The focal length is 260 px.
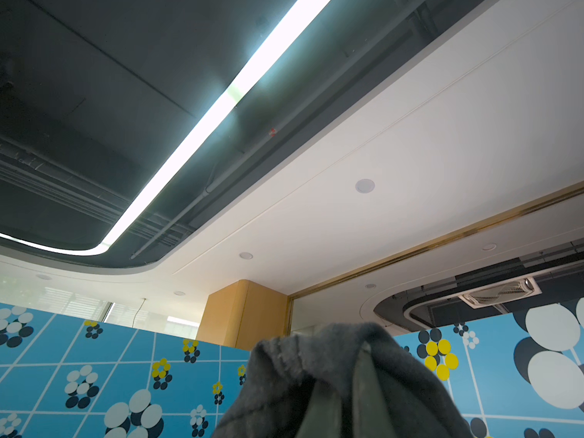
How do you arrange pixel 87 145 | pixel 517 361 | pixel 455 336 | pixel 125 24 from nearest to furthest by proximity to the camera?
pixel 517 361 < pixel 455 336 < pixel 125 24 < pixel 87 145

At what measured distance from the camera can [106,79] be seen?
246.1 centimetres

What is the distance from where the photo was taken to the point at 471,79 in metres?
1.145

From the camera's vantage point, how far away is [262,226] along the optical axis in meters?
2.329

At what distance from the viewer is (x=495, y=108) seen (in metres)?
1.230

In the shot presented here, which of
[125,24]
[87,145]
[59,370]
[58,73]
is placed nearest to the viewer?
[59,370]

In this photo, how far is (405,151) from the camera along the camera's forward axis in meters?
1.530

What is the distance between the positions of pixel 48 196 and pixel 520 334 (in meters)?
3.552

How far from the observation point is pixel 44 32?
224.5cm

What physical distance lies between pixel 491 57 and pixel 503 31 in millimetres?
106

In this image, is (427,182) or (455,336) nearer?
(455,336)

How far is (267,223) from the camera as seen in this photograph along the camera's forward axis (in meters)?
2.295

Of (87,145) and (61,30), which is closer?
(61,30)

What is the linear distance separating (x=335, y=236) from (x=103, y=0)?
2.325 meters

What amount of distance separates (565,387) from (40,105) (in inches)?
148.58

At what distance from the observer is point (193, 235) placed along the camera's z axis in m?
2.571

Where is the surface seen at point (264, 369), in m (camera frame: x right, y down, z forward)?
(-0.007, 0.040, 0.078)

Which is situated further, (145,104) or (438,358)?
(145,104)

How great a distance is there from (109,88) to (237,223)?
1548 mm

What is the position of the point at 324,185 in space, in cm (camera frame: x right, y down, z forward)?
(25.2, -23.3, 185.2)

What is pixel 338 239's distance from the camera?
2.381 metres

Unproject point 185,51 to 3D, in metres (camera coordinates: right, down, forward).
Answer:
(-0.805, -1.240, 2.177)

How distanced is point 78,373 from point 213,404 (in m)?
0.356
